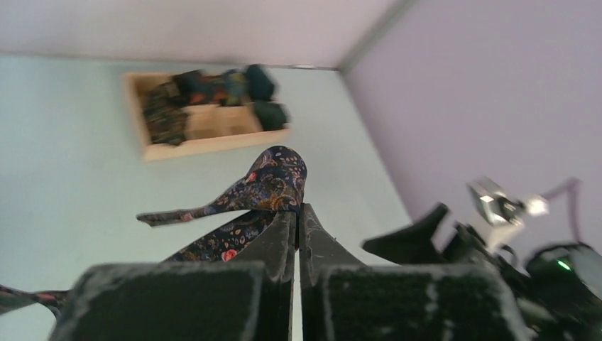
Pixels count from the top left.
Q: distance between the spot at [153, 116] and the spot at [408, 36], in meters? roughly 0.68m
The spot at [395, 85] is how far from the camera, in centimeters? roughly 89cm
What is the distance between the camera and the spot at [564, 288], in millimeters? roughly 292mm
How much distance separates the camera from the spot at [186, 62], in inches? roughly 27in
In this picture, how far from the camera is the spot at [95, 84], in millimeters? roughly 572mm
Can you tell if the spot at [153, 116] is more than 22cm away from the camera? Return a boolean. true
